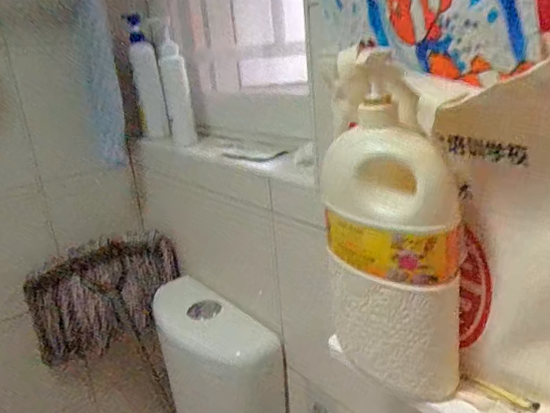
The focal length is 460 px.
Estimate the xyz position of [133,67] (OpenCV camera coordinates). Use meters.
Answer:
(-0.306, -0.301, 1.002)

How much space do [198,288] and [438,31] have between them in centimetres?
78.9

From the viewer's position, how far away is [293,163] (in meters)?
0.712

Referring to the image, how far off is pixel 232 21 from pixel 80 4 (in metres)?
0.337

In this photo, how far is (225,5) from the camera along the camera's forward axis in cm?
107.1

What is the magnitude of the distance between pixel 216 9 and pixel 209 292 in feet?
2.131

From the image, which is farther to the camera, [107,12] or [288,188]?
[107,12]

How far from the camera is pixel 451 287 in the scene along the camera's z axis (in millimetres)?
396

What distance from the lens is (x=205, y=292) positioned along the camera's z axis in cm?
102.8

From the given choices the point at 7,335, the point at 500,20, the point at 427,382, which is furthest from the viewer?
the point at 7,335

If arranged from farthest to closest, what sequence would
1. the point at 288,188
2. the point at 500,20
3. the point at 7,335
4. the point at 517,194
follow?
the point at 7,335 > the point at 288,188 > the point at 517,194 > the point at 500,20

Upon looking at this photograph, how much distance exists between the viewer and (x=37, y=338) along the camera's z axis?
1.042 metres

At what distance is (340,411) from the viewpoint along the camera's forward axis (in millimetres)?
760

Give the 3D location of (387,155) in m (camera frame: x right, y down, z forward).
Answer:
(0.092, -0.041, 0.376)

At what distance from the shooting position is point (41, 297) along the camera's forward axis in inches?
38.55

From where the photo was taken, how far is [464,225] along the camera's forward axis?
422mm

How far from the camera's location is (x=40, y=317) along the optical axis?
100.9 cm

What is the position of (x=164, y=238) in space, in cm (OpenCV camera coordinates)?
(-25.1, 7.3, 105.1)

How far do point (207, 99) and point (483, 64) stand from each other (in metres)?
0.859

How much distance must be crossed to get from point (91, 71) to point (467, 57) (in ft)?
2.502

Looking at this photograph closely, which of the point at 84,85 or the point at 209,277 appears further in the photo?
the point at 209,277

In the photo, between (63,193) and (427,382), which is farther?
(63,193)

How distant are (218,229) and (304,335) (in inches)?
14.78
